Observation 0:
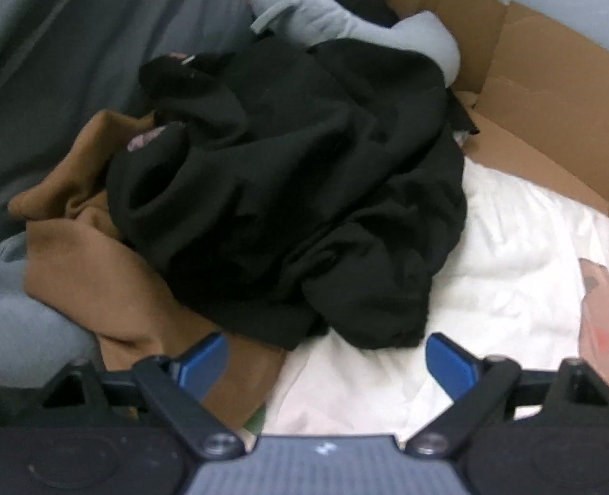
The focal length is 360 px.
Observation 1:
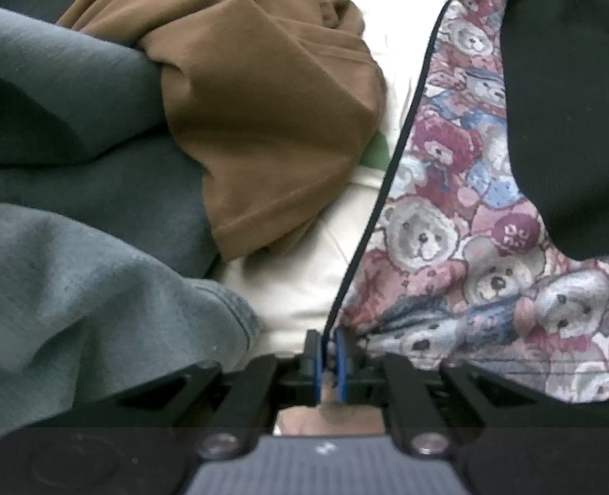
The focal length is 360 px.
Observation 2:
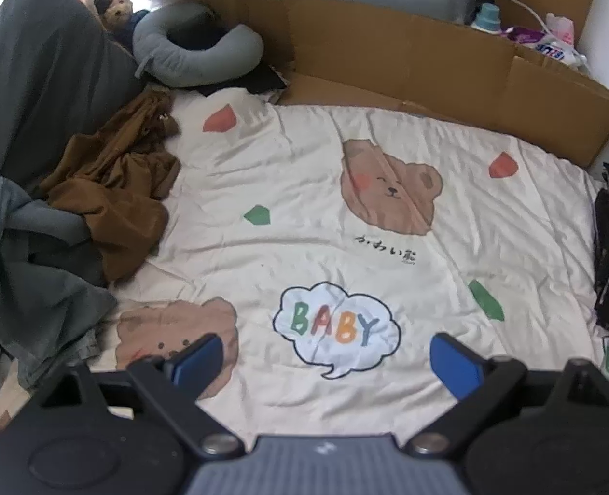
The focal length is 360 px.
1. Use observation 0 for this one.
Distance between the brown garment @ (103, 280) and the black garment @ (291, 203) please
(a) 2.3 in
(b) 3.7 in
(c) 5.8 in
(c) 5.8 in
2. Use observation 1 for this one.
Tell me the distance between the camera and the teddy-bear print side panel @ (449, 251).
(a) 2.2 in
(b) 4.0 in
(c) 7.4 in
(c) 7.4 in
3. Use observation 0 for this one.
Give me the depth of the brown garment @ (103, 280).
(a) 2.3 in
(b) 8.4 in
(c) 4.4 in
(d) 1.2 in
(b) 8.4 in
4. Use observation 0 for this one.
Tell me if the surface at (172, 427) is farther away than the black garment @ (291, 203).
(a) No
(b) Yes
(a) No
